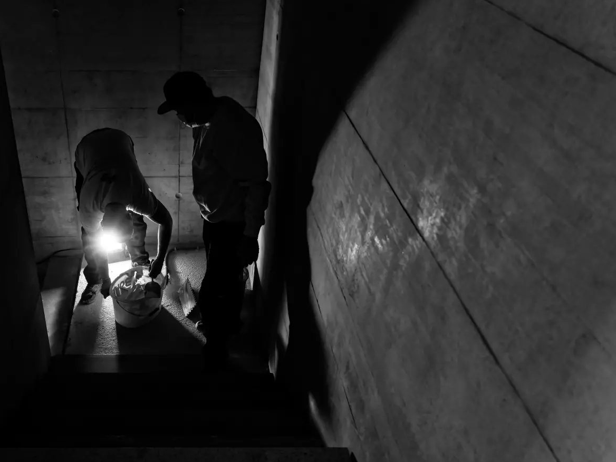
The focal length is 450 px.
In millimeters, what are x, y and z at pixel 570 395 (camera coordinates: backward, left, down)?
(-729, -422, 265)

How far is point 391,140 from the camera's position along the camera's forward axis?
1394 millimetres

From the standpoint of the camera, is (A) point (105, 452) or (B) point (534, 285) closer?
(B) point (534, 285)

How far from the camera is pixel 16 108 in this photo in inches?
156

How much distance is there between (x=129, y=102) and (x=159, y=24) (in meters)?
0.77

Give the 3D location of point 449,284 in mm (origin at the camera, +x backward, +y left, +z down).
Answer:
(-1065, -332, 126)

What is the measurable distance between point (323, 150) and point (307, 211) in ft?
1.39

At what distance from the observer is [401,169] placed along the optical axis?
1.32m

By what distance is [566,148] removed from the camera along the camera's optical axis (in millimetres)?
746

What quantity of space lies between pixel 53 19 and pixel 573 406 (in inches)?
167

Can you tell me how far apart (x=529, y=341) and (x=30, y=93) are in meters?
4.38

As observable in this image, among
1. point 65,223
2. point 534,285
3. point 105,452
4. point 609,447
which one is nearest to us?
point 609,447

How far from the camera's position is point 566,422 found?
2.41ft

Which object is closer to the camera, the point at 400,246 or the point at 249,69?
the point at 400,246

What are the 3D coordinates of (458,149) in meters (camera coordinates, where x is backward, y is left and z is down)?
(-1.04, -0.34, -0.19)

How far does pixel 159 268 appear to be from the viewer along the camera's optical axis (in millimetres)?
4443

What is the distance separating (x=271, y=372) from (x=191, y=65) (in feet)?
9.08

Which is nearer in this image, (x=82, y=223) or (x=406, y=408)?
(x=406, y=408)

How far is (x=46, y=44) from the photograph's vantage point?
3.70 m

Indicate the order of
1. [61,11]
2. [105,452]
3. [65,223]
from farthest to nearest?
[65,223] > [61,11] > [105,452]

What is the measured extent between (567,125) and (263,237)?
3.57 metres

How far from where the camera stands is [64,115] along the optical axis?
4074 mm

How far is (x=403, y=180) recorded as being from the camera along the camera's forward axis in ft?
4.25
